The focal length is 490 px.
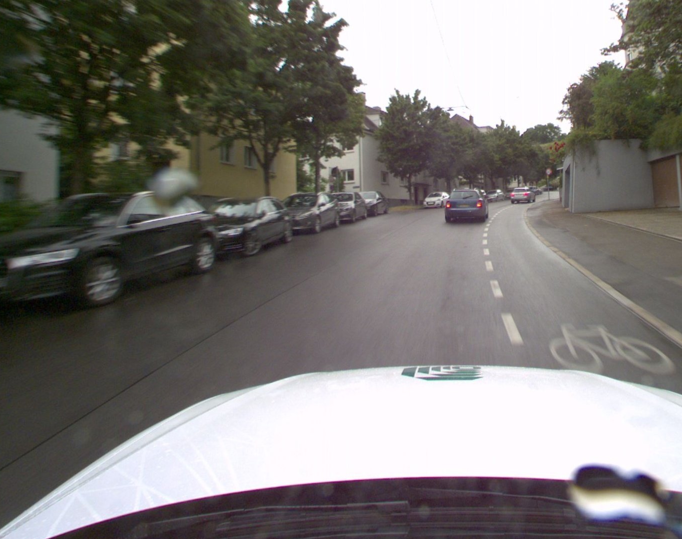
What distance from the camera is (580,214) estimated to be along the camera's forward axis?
1918 centimetres

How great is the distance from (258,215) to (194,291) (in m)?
5.53

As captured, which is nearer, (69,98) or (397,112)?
(69,98)

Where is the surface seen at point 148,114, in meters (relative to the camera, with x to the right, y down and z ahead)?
(-4.50, -3.71, 12.23)

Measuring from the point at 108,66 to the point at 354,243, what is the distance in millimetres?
7196

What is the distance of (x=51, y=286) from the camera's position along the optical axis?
6994 mm

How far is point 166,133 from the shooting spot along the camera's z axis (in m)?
13.7

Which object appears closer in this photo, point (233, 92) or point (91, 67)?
point (91, 67)

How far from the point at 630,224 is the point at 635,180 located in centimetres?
841

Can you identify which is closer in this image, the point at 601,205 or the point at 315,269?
the point at 315,269

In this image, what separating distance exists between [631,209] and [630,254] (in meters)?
13.9

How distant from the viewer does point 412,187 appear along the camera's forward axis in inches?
1727

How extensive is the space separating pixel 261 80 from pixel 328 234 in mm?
6156

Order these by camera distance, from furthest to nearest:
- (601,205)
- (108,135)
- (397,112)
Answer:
(397,112) > (601,205) > (108,135)

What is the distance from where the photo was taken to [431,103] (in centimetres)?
4114

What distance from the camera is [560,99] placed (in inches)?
1045

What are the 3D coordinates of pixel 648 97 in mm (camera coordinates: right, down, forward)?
(16241, -8759, 22156)

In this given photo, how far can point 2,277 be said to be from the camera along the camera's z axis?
276 inches

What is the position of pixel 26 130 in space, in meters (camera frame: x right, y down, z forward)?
(-8.31, -3.84, 14.55)

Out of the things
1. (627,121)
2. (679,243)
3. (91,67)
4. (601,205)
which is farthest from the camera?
(601,205)

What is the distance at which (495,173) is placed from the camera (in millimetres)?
66424

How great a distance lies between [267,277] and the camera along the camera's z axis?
8.87 m

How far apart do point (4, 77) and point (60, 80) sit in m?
1.14
